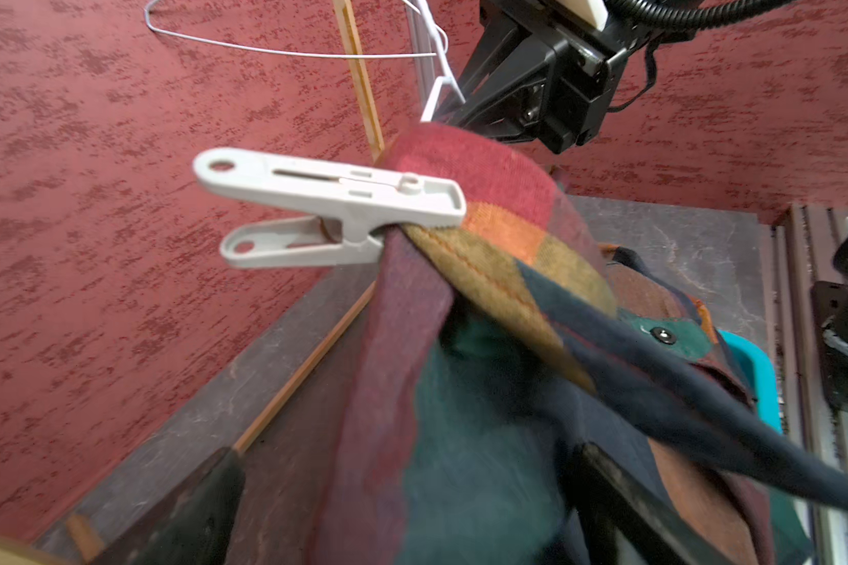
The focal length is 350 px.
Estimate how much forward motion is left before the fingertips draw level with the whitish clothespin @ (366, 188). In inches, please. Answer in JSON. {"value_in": 0.4}
